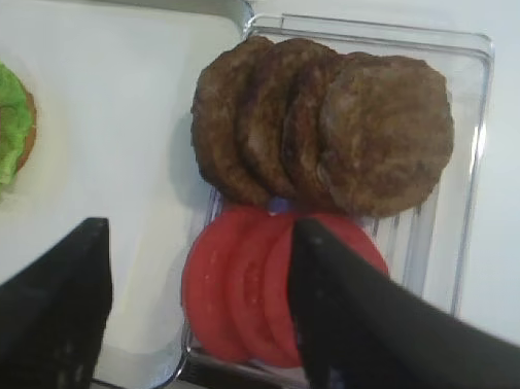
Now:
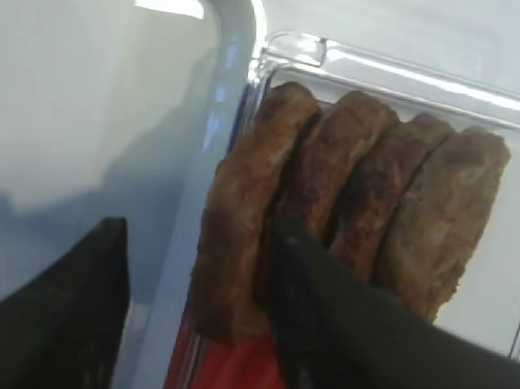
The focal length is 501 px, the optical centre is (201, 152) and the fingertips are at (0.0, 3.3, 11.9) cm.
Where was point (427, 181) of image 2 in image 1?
[342, 76]
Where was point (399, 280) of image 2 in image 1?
[327, 137]
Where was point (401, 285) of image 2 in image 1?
[328, 140]
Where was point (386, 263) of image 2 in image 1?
[319, 129]
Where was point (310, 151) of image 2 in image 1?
[261, 62]
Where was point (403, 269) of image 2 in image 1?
[327, 128]
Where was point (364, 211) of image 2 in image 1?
[297, 94]
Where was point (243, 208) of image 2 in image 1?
[211, 84]
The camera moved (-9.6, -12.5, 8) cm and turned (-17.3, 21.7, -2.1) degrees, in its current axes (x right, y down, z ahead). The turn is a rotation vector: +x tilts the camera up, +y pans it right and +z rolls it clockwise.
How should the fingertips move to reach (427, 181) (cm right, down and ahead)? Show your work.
Match in image 1: (342, 76)
Lens distortion: small
Without the rotation = (342, 76) rotated by (17.3, -21.7, 2.1) degrees = (157, -85)
Parallax in x = 157 - 427 = -270 px
Pixels from centre = 157 - 201 = -44 px
Depth = (focal length · move right - pixels from centre · move ahead) / parallax = (501 · (-9.6) - (-44) · 8) / (-270) = (-4809.6 - (-352)) / (-270) = -4457.6 / (-270) = 16.5 cm
Right of the camera = (x - centre x) · depth / focal length = (427 - 201) · 16.5 / 501 = 7.4 cm
Down from the camera = (y - centre y) · depth / focal length = (181 - 152) · 16.5 / 501 = 1.0 cm
Offset = (right, down, depth) - fingertips = (7.4, 1.0, 16.5) - (0.0, 3.3, 11.9) = (7.4, -2.3, 4.6) cm
Between the fingers? no
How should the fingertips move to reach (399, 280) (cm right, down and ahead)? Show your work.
Match in image 1: (327, 137)
Lens distortion: small
Without the rotation = (327, 137) rotated by (17.3, -21.7, 2.1) degrees = (138, -19)
Parallax in y = -19 - 280 = -299 px
Pixels from centre = -19 - 152 = -171 px
Depth = (focal length · move down - pixels from centre · move ahead) / parallax = (501 · (-12.5) - (-171) · 8) / (-299) = (-6262.5 - (-1368)) / (-299) = -4894.5 / (-299) = 16.4 cm
Right of the camera = (x - centre x) · depth / focal length = (399 - 201) · 16.4 / 501 = 6.5 cm
Down from the camera = (y - centre y) · depth / focal length = (280 - 152) · 16.4 / 501 = 4.2 cm
Offset = (right, down, depth) - fingertips = (6.5, 4.2, 16.4) - (0.0, 3.3, 11.9) = (6.5, 0.9, 4.5) cm
Between the fingers? no
